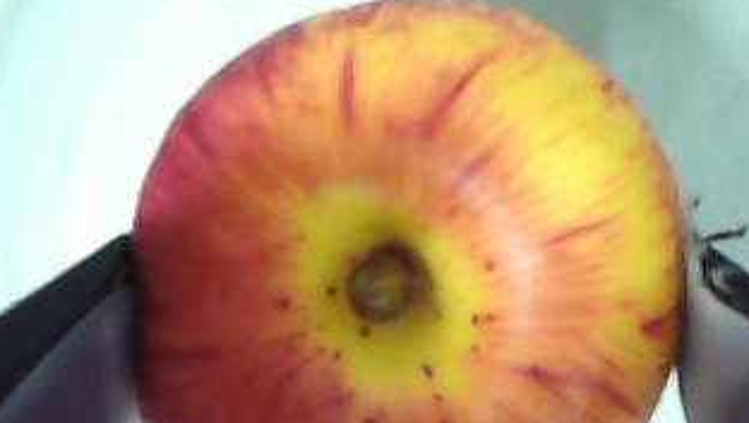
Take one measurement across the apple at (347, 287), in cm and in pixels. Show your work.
Actual size ≈ 6.0 cm
Edge pixels: (140, 297), (679, 273)
Size in the image = √((679 − 140)² + (297 − 273)²) = 540 px
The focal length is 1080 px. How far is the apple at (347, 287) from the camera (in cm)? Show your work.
Distance = focal length × actual size / size in the image = 1080 × 6.0 / 540 = 12.0 cm
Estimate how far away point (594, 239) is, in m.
0.12
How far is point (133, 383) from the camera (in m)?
0.12
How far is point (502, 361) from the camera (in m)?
0.12
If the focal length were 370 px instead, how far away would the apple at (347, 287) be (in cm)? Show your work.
Distance = focal length × actual size / size in the image = 370 × 6.0 / 540 = 4.1 cm
